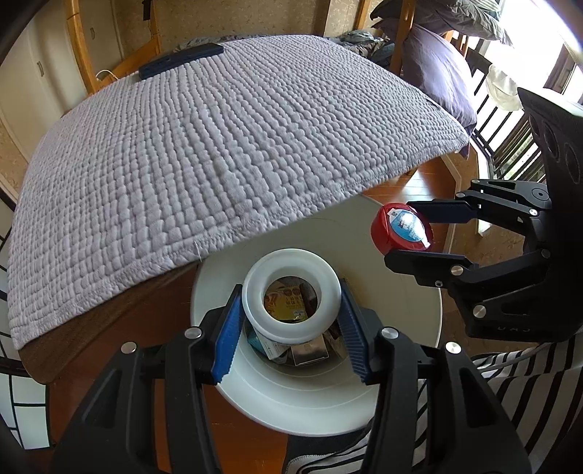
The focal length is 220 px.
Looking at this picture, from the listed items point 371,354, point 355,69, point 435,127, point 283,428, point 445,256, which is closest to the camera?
point 371,354

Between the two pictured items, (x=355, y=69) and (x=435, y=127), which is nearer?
(x=435, y=127)

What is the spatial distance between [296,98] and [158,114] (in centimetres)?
16.2

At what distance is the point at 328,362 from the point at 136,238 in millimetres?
338

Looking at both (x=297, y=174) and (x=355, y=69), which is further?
(x=355, y=69)

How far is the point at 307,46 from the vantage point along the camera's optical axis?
34.8cm

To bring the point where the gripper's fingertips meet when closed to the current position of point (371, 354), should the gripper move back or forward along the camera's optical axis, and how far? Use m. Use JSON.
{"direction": "back", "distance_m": 0.062}

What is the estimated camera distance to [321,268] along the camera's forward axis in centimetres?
11.8

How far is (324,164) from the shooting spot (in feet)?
0.576

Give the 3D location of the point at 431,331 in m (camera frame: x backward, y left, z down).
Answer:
(-0.215, -0.172, 0.111)

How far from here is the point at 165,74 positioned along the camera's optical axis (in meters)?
0.255

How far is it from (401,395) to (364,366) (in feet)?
0.071

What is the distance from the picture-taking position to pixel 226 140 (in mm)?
179

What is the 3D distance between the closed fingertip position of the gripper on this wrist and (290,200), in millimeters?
67

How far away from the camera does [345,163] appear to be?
0.584 ft

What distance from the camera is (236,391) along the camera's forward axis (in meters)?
0.176

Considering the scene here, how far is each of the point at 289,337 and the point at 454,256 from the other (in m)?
0.100

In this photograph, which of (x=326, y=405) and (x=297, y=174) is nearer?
(x=297, y=174)

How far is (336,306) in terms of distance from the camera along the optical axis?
0.107m

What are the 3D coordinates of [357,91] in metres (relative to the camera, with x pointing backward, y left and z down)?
(-0.252, -0.094, -0.204)

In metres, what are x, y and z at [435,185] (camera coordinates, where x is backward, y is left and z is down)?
(-1.445, -1.136, -0.415)

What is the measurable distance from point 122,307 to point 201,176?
0.113 metres

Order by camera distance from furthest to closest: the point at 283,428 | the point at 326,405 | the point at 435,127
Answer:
the point at 435,127
the point at 326,405
the point at 283,428

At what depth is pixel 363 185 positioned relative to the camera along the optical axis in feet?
0.588

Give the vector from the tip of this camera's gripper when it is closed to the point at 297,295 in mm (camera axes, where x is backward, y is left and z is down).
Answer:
(-228, -14, 56)

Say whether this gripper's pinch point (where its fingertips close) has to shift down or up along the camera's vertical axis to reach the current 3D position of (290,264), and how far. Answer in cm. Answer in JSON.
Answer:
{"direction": "up", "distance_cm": 2.1}

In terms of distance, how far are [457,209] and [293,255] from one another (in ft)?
0.415
